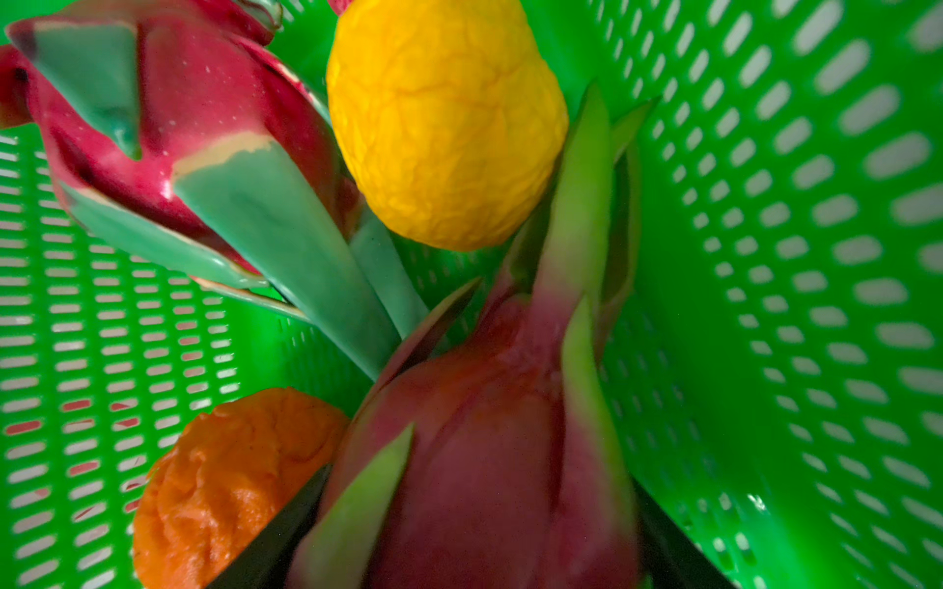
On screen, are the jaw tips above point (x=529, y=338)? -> no
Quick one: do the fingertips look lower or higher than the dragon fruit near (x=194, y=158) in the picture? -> lower
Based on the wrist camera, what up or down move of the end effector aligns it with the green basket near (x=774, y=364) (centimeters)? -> 3.1 centimetres up
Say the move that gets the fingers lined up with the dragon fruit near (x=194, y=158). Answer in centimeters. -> 7.5 centimetres left; 7.7 centimetres up
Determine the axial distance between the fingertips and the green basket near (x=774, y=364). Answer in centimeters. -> 0.7 centimetres
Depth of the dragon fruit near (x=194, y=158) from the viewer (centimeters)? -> 9.2 centimetres
